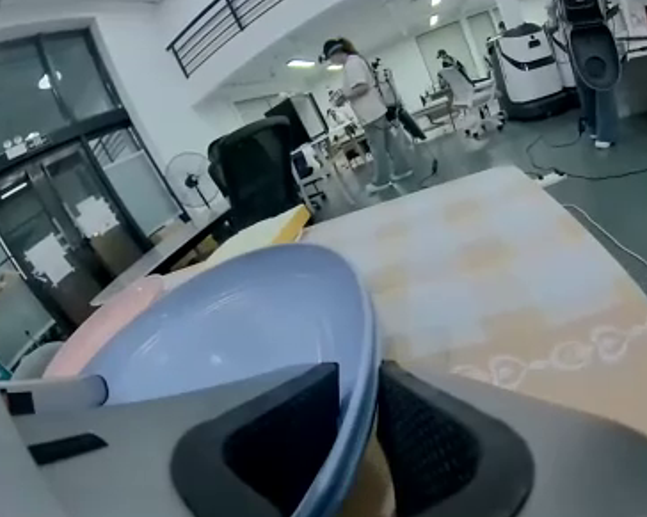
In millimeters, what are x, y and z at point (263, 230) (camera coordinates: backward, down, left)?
(-334, -35, 74)

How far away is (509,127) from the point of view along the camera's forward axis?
2.485 metres

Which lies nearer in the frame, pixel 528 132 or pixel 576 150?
pixel 576 150

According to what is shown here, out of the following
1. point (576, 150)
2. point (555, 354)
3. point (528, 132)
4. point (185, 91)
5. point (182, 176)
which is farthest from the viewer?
point (185, 91)

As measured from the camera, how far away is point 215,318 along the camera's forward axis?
0.603 ft

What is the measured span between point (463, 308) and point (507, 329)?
0.030 m

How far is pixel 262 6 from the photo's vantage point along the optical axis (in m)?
3.085

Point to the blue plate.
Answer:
(233,326)

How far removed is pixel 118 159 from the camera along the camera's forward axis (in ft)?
11.565

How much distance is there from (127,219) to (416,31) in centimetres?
667.5

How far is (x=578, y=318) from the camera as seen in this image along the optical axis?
0.098 meters

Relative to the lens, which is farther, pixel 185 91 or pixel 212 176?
pixel 185 91

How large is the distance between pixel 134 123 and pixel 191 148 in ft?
3.366

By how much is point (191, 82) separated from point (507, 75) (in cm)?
492.4

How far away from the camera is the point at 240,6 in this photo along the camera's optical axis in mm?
3149

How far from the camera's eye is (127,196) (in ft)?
11.818

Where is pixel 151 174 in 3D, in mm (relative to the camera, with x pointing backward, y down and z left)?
(-3971, -1292, 2824)

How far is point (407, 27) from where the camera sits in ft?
14.463
